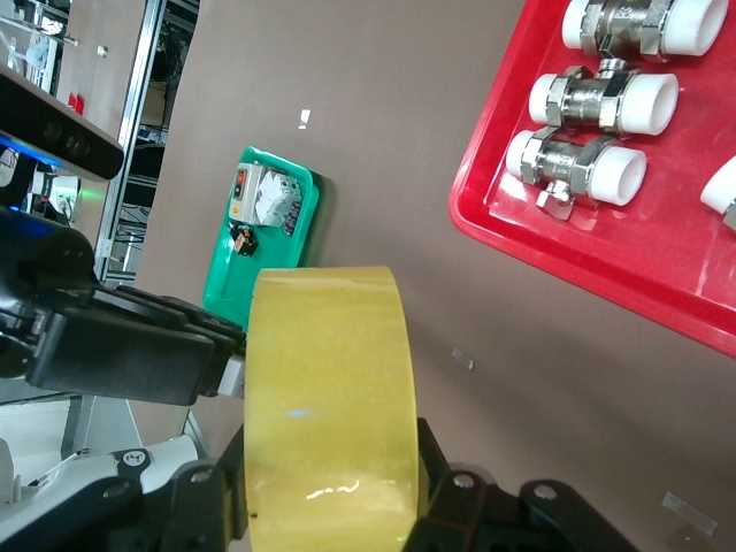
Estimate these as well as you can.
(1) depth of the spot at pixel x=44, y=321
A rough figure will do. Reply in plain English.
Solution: The spot at pixel x=44, y=321 is at a depth of 20 centimetres.
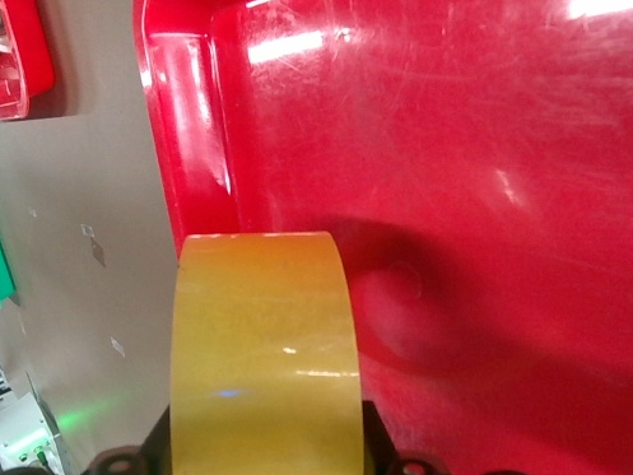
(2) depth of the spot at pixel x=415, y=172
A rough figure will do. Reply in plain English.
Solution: The spot at pixel x=415, y=172 is at a depth of 17 centimetres.
